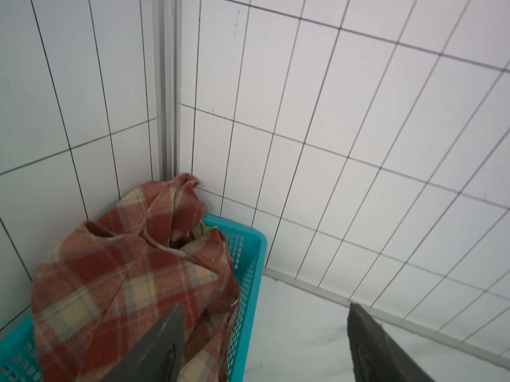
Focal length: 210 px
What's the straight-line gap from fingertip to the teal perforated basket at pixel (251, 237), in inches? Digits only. 13.4
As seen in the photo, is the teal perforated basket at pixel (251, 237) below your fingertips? no
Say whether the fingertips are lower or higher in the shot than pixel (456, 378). higher
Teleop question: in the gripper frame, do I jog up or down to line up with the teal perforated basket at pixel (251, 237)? down
